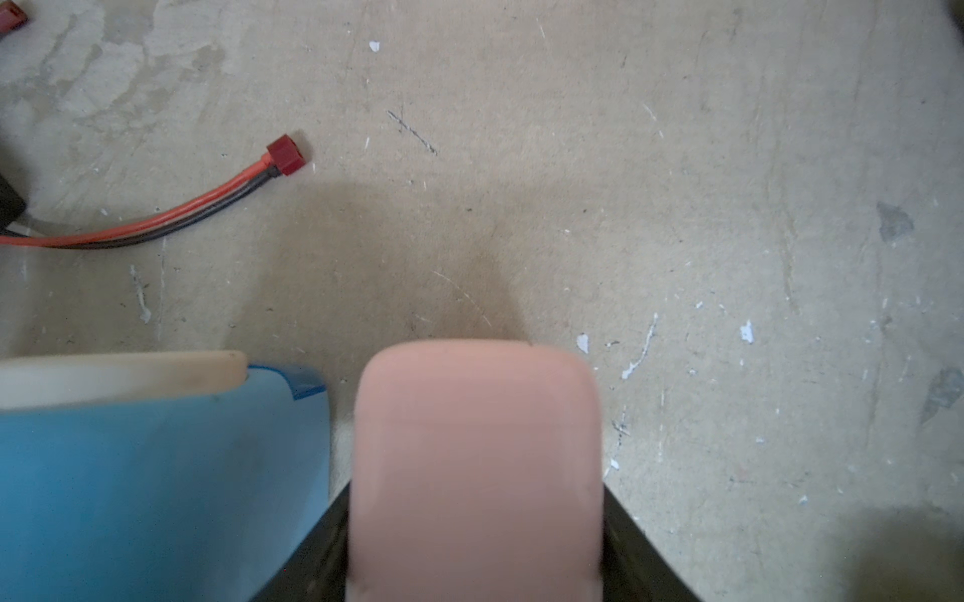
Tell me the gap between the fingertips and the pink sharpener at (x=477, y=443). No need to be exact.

The gap is 4 centimetres.

